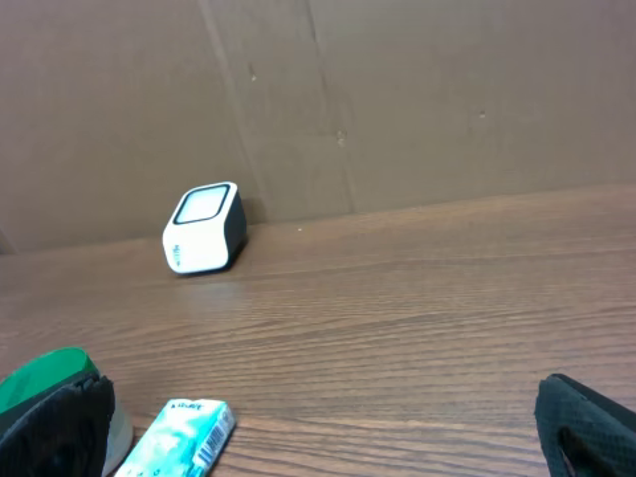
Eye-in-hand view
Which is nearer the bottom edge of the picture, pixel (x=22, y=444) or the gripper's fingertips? Pixel (x=22, y=444)
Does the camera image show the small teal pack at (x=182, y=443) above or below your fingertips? Below
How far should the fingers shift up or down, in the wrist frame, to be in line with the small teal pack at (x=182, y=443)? 18.1 cm down
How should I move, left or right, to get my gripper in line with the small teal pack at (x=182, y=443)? Left
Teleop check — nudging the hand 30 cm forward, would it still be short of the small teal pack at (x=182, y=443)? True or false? False
